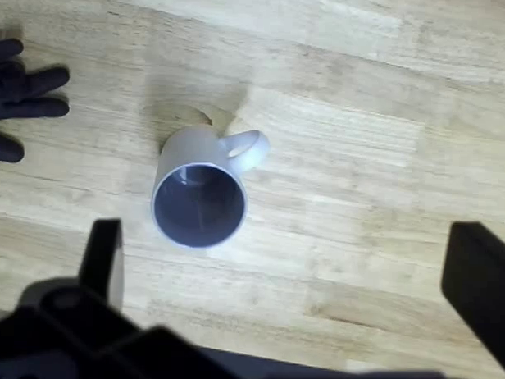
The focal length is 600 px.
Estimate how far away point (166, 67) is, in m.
0.61
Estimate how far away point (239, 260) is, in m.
0.69
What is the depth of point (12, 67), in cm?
59.4
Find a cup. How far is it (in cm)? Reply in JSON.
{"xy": [198, 196], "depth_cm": 62.0}
